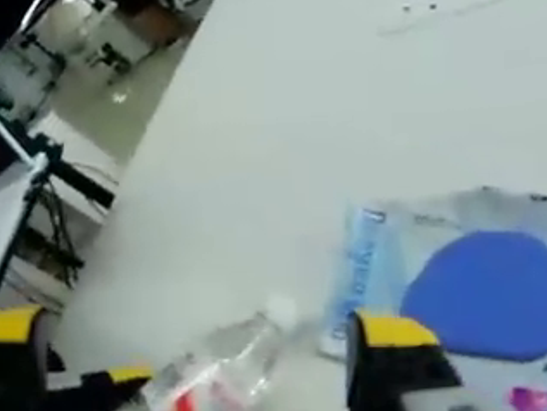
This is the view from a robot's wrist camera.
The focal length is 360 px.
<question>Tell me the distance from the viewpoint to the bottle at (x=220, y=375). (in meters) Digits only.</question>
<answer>0.201</answer>
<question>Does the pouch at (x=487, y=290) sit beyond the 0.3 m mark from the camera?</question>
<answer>no</answer>
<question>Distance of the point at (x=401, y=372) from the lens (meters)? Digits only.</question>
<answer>0.082</answer>
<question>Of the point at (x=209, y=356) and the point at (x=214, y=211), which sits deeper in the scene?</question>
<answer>point at (x=214, y=211)</answer>
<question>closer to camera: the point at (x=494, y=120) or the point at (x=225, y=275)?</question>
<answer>point at (x=494, y=120)</answer>
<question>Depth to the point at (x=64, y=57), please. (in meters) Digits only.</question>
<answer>4.235</answer>
